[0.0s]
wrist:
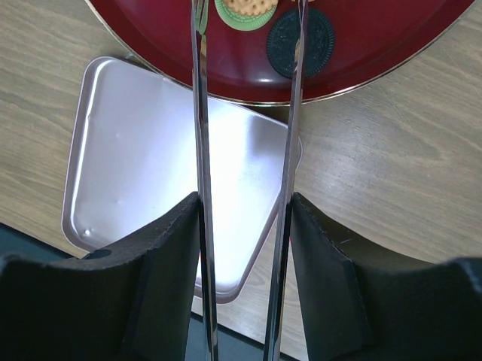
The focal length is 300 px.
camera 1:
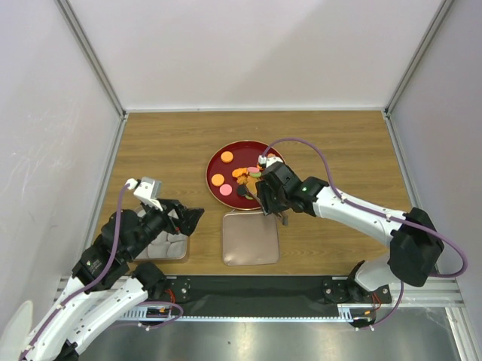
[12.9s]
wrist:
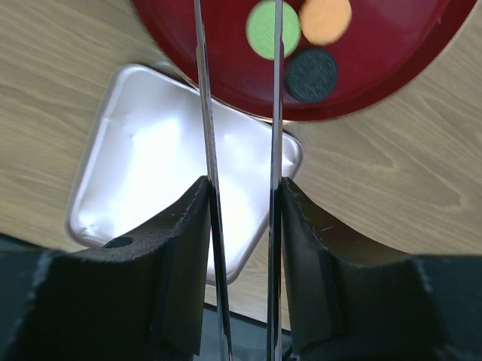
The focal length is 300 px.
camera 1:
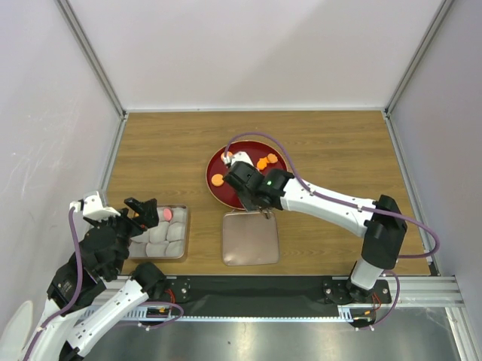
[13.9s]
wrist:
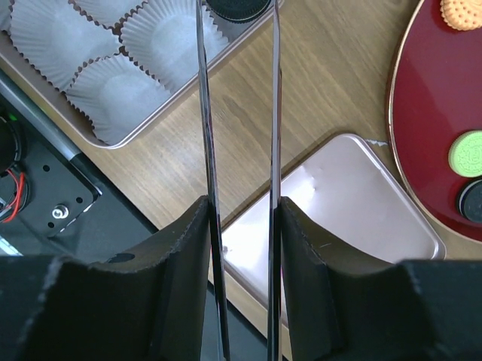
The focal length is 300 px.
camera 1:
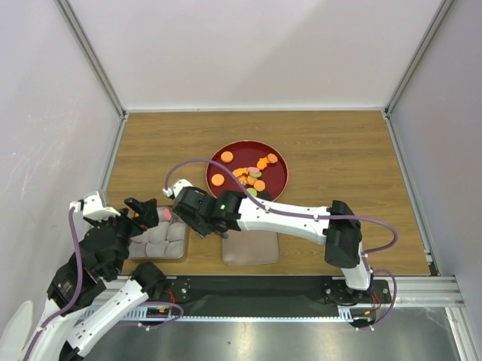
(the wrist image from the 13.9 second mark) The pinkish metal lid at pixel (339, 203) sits 28.9 cm from the camera.
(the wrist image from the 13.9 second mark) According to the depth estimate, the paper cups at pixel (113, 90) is 24.0 cm from the camera.
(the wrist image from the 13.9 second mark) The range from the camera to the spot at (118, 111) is 24.6 cm.
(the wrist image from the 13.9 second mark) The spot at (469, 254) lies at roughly 30.9 cm from the camera.
